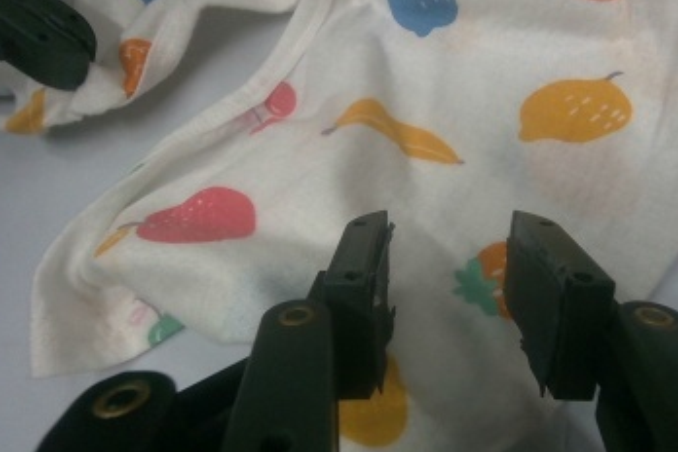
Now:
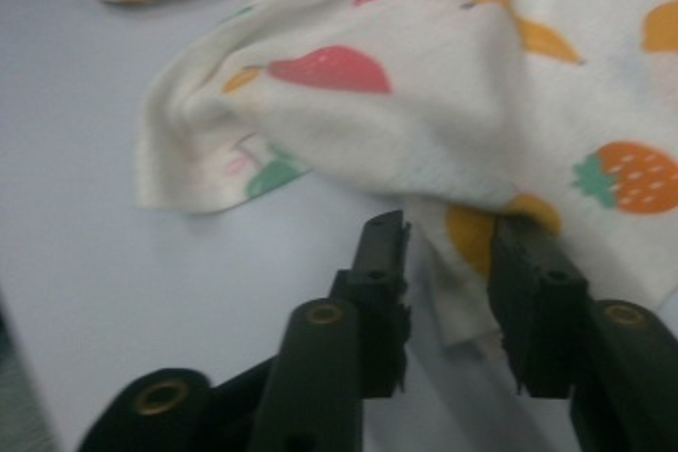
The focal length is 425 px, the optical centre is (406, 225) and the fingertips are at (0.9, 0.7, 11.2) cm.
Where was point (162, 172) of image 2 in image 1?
[54, 338]
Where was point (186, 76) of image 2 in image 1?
[79, 243]
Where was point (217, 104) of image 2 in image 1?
[96, 266]
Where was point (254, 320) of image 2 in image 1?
out of view
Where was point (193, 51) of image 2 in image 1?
[82, 219]
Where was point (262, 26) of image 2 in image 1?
[152, 179]
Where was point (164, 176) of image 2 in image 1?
[56, 342]
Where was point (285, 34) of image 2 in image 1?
[176, 180]
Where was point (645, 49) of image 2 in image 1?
[523, 139]
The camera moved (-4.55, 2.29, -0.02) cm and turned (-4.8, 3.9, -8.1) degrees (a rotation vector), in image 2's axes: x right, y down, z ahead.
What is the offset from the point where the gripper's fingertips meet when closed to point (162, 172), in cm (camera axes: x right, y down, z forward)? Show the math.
In image 1: (54, 338)
Lens distortion: small
Without the rotation = (54, 338) rotated by (4.8, -3.9, 8.1) degrees = (-3, 252)
Parallax in x = -3 - 162 = -165 px
Pixels from centre = -3 - 406 = -409 px
Depth = (focal length × move right - pixels from centre × move ahead) / parallax = (425 × (-4.55) - (-409) × (-0.02)) / (-165) = (-1933.75 - 8.18) / (-165) = -1941.93 / (-165) = 11.8 cm
Right of the camera = (x - centre x) × depth / focal length = (162 - 406) × 11.8 / 425 = -6.8 cm
Down from the camera = (y - centre y) × depth / focal length = (172 - 225) × 11.8 / 425 = -1.5 cm
From the fingertips = (right, down, depth) - fingertips = (-6.8, -1.5, 11.8) - (0.9, 0.7, 11.2) = (-7.7, -2.2, 0.6) cm
Would the fingertips close on that exact spot? no
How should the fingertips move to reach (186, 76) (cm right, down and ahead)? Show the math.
In image 1: (79, 243)
Lens distortion: small
Without the rotation = (79, 243) rotated by (4.8, -3.9, 8.1) degrees = (32, 156)
Parallax in x = 32 - 186 = -154 px
Pixels from centre = 32 - 406 = -374 px
Depth = (focal length × move right - pixels from centre × move ahead) / parallax = (425 × (-4.55) - (-374) × (-0.02)) / (-154) = (-1933.75 - 7.48) / (-154) = -1941.23 / (-154) = 12.6 cm
Right of the camera = (x - centre x) × depth / focal length = (186 - 406) × 12.6 / 425 = -6.5 cm
Down from the camera = (y - centre y) × depth / focal length = (76 - 225) × 12.6 / 425 = -4.4 cm
From the fingertips = (right, down, depth) - fingertips = (-6.5, -4.4, 12.6) - (0.9, 0.7, 11.2) = (-7.4, -5.1, 1.4) cm
Would the fingertips close on that exact spot? no
